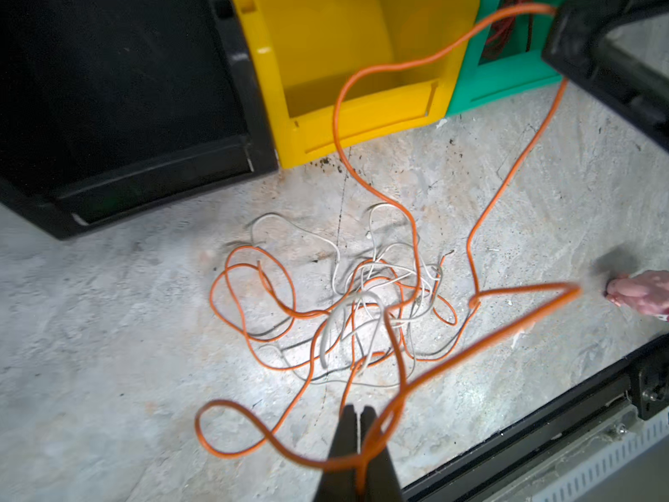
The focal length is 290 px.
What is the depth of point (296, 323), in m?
0.219
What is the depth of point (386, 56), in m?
0.212
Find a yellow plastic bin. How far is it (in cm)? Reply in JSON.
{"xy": [316, 37], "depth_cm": 19.7}
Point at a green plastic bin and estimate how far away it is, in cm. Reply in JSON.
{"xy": [497, 79], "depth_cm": 19.8}
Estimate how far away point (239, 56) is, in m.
0.120
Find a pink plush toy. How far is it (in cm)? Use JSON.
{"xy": [655, 292], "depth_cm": 26.0}
